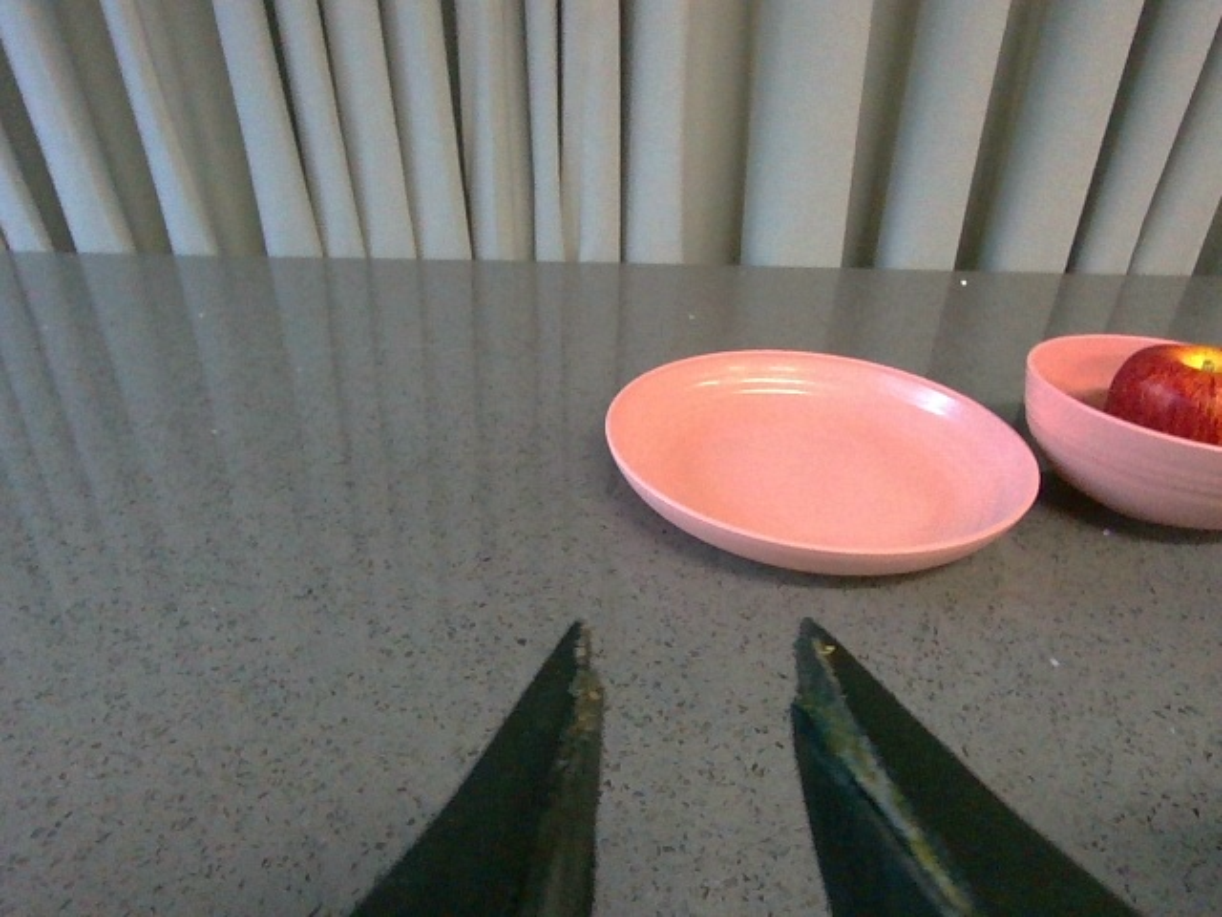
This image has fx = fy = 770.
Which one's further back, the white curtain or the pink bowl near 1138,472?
the white curtain

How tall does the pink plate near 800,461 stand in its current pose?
30 millimeters

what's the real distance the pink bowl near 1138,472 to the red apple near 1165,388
63 millimeters

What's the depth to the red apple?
340 millimeters

